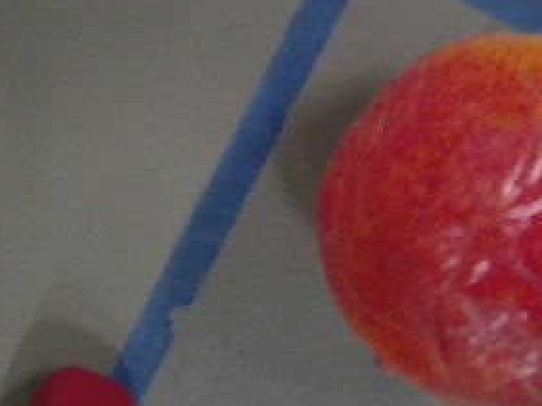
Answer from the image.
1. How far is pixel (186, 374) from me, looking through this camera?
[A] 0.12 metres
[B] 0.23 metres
B
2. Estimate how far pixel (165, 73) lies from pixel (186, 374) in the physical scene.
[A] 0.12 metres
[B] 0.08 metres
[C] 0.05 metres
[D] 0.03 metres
B
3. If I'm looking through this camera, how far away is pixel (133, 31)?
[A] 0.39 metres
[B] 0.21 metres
B
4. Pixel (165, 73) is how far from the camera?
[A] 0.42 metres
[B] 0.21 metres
B
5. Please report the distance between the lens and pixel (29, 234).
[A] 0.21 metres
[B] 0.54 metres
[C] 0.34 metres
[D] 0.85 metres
A
